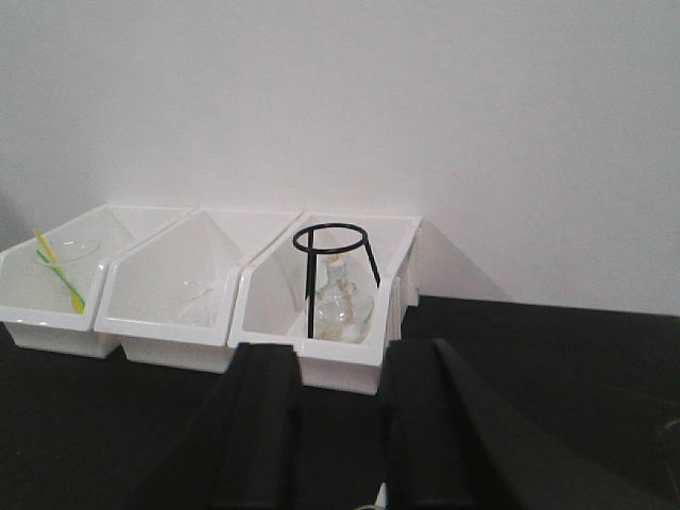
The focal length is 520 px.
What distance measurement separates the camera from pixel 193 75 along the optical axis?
2.209 feet

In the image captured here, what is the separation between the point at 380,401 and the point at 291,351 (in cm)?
3.2

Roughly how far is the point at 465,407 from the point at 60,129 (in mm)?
823

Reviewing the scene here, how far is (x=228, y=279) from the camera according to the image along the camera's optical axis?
1.765 ft

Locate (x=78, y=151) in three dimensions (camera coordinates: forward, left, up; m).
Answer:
(0.772, 0.380, 0.127)

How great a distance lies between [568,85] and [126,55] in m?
0.538

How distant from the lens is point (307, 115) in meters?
0.649

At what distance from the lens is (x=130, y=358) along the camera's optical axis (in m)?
0.595

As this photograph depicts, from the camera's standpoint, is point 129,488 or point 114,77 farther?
point 114,77

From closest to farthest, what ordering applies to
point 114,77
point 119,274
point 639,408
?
point 639,408, point 119,274, point 114,77

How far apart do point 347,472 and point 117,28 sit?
0.598m

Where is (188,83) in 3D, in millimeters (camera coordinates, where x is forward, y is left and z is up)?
(679, 194, 200)

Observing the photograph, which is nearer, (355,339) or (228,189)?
(355,339)

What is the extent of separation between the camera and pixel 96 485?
0.436m

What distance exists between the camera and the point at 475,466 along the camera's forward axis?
0.075 m

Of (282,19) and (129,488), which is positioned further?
(282,19)

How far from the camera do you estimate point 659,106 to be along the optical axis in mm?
540

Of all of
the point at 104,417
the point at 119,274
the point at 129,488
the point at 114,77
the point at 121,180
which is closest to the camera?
the point at 129,488

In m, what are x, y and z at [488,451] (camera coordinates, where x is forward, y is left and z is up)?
(0.072, -0.020, -0.029)

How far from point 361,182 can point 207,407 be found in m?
0.582

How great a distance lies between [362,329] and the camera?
578 mm

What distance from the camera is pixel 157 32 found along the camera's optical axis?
66.5 centimetres

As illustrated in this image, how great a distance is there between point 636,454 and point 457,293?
0.936ft
